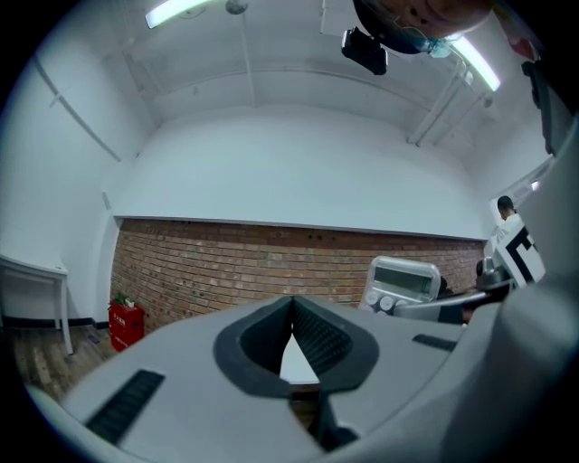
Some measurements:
the calculator at pixel <403, 282> depth value - 13.1 cm
depth offset the point at <226, 131> relative to the point at <268, 264> - 24.8 cm
the point at <178, 254> z distance from camera - 97.1 cm
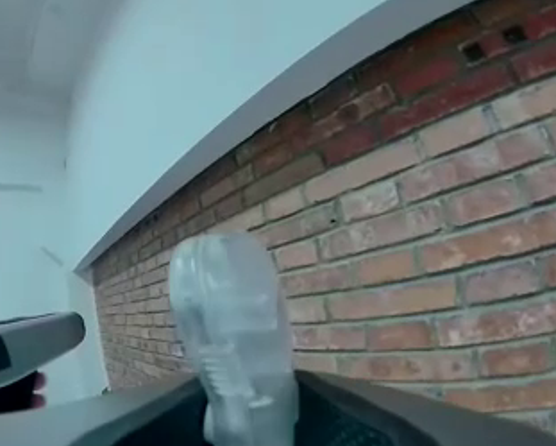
the calculator at pixel <236, 375> depth value - 8.4 cm
depth offset the point at <90, 203> relative to the point at <199, 441> - 114.9 cm
the point at <301, 133> z distance from camera - 56.7 cm
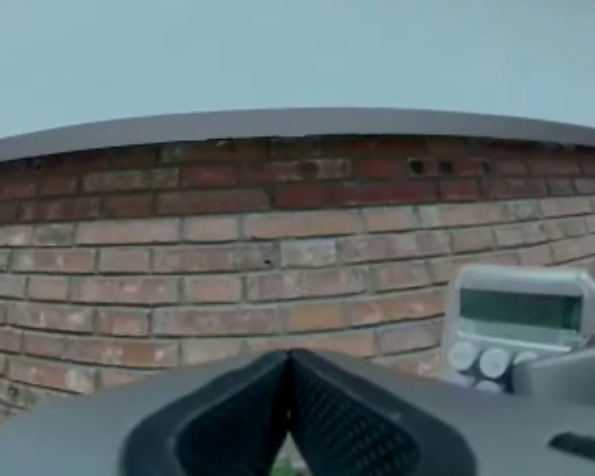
the calculator at pixel <519, 322> depth value - 14.2 cm
depth offset the point at <28, 254> relative to the point at <84, 110> - 7.0 cm
the point at <352, 256> z distance from camera - 55.7 cm
